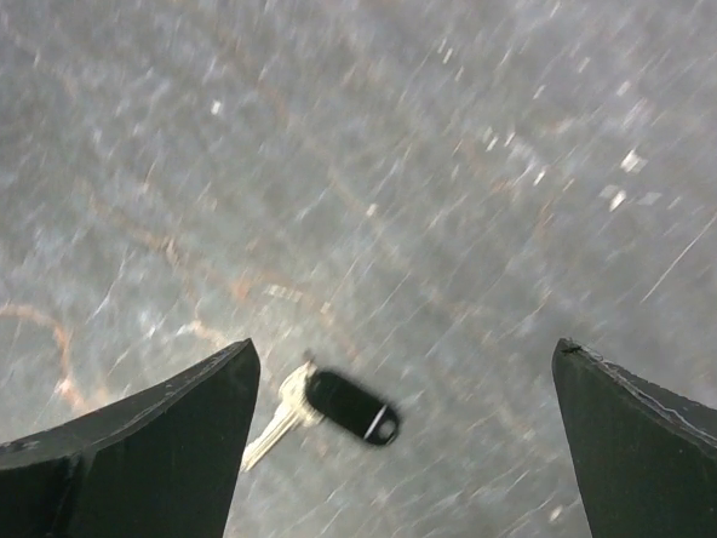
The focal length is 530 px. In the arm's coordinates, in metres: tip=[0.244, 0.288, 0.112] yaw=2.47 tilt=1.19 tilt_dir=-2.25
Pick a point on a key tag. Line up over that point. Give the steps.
Key tag: at (339, 399)
Where the gripper would land: (400, 392)
Error right in the picture: about -0.027 m
Error up in the picture: about -0.003 m
Picture right, in the arm's axes = (cos(yaw), sin(yaw)) = (cos(2.47), sin(2.47)) = (-0.783, 0.622)
Picture up, in the arm's axes = (-sin(yaw), cos(yaw)) = (-0.622, -0.783)
Move = error right * picture right + error up * picture up = -0.027 * (-0.783, 0.622) + (-0.003) * (-0.622, -0.783) = (0.023, -0.014) m
New position = tip + move = (0.244, 0.288) + (0.023, -0.014) = (0.267, 0.274) m
Length of the move = sqrt(0.023^2 + (-0.014)^2) = 0.027 m
Lined up already (within 0.02 m)? 0.027 >= 0.02, so no
